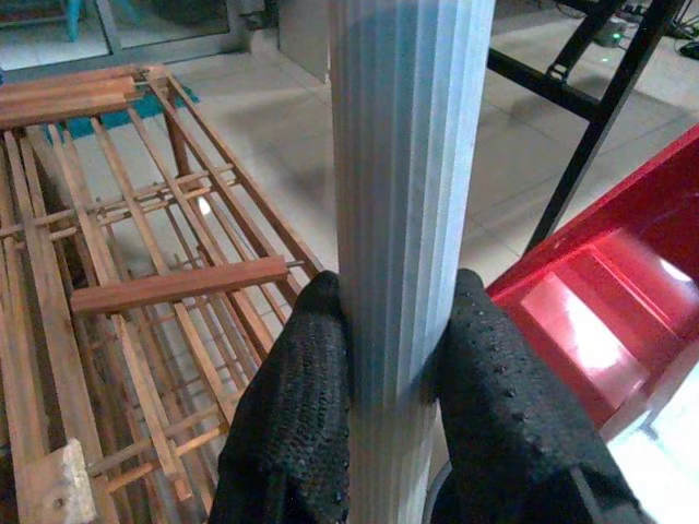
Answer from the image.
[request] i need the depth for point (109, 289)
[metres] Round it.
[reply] roughly 0.35 metres
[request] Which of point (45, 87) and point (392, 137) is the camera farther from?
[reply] point (45, 87)
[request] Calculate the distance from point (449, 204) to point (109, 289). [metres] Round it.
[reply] roughly 0.36 metres
